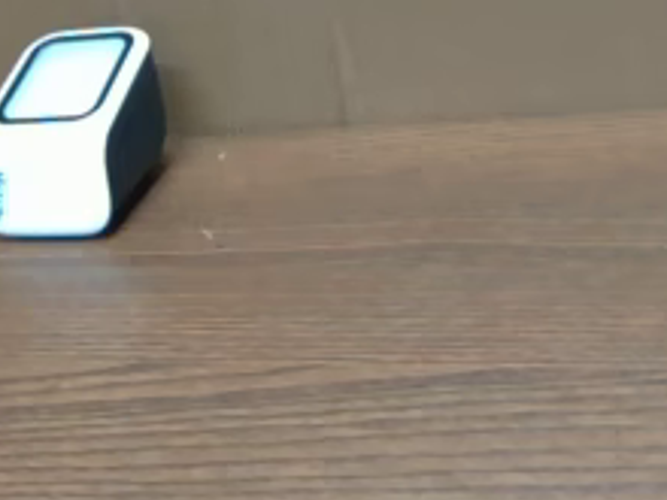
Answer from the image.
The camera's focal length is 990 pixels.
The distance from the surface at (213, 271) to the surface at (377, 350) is 12 cm.
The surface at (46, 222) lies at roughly 56 cm from the camera.
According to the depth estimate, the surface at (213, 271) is 51 cm from the camera.
